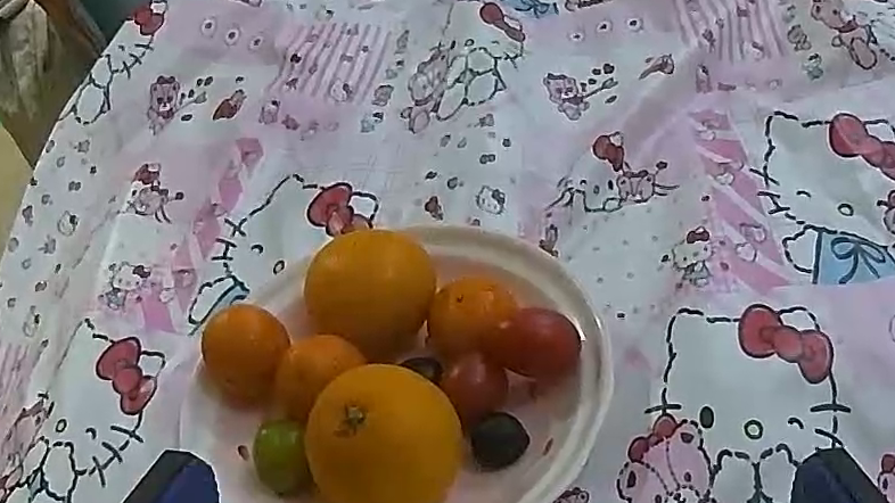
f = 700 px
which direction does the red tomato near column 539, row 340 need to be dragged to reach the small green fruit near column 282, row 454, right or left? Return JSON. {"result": "left"}
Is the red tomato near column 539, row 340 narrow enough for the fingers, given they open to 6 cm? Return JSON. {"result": true}
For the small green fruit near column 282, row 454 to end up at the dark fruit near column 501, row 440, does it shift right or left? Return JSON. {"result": "right"}
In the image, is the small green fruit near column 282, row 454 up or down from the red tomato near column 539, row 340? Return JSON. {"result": "down"}
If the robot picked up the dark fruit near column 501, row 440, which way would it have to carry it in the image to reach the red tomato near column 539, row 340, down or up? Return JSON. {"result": "up"}
